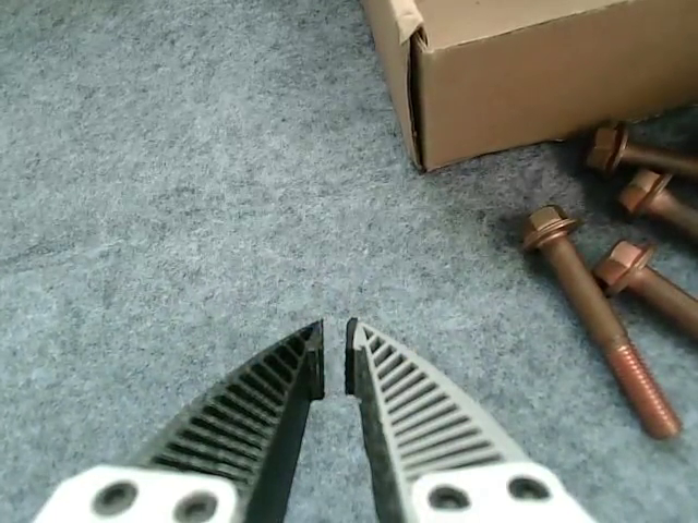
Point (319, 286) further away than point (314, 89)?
No
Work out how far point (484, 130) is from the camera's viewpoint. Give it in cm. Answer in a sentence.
The distance from the camera to point (484, 130) is 16.7 cm.
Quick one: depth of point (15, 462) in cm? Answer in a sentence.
The range from the camera to point (15, 462) is 17.0 cm.
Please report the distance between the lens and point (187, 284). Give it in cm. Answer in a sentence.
The camera sees point (187, 284) at a depth of 18.4 cm.
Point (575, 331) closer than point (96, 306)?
Yes
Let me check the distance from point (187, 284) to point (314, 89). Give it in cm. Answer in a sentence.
As the crow flies, point (187, 284) to point (314, 89) is 9.6 cm.
